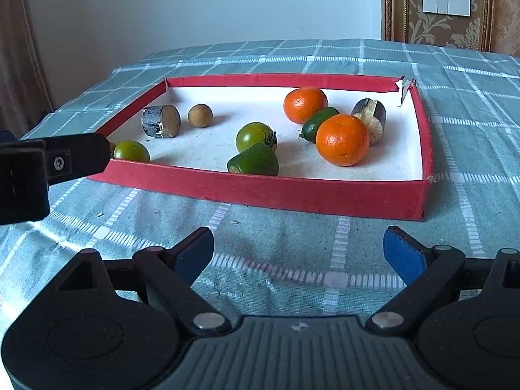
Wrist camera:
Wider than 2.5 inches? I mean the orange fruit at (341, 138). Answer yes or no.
No
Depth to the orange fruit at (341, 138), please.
The orange fruit at (341, 138) sits about 23.4 centimetres away.
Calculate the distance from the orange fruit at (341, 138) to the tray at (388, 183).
Looks like 6.6 centimetres.
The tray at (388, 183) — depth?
Looks like 18.0 centimetres.
